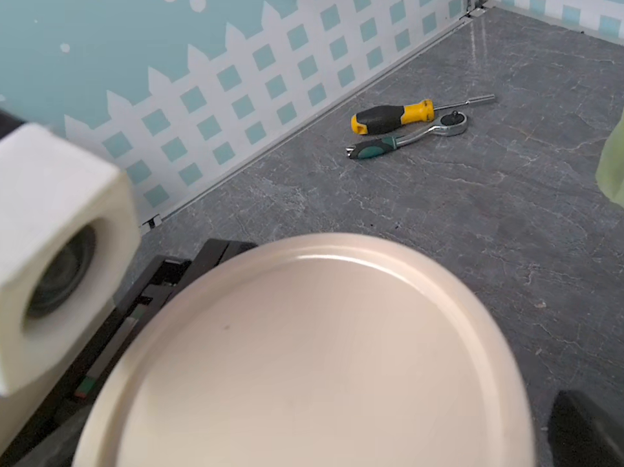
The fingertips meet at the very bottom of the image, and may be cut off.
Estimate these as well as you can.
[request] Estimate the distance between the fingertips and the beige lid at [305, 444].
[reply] 2.3 centimetres
